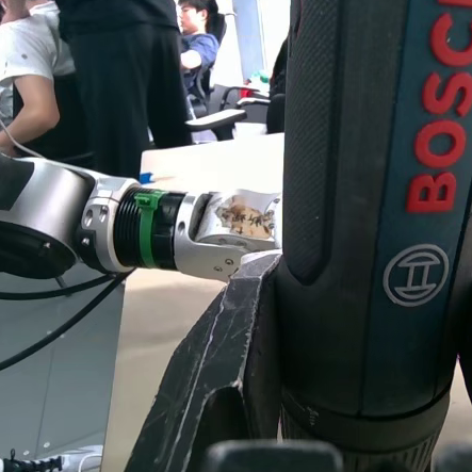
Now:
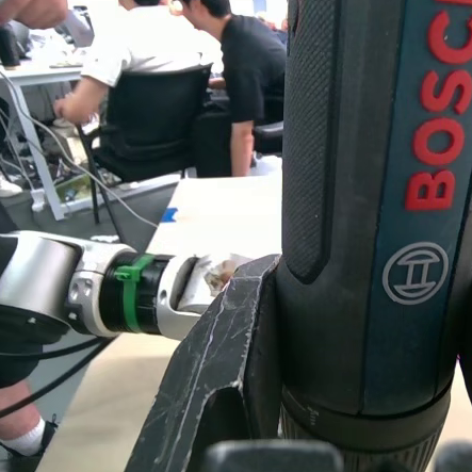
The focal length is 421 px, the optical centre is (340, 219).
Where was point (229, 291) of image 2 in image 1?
on the gripper
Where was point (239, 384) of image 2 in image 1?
on the gripper
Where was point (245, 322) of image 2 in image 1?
on the gripper
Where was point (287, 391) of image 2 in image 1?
on the gripper
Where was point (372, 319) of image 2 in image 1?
on the gripper
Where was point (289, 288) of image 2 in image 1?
on the gripper
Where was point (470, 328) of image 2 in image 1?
on the gripper
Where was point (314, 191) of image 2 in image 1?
on the gripper
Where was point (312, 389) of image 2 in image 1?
on the gripper
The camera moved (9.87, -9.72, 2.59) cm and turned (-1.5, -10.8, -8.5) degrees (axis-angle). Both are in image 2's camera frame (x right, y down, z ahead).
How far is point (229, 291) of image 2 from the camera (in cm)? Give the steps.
In image 1: it moves with the camera, so can't triangulate
Depth ~ 7.5 cm
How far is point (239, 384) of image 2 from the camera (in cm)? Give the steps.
In image 1: it moves with the camera, so can't triangulate
Depth ~ 5.6 cm
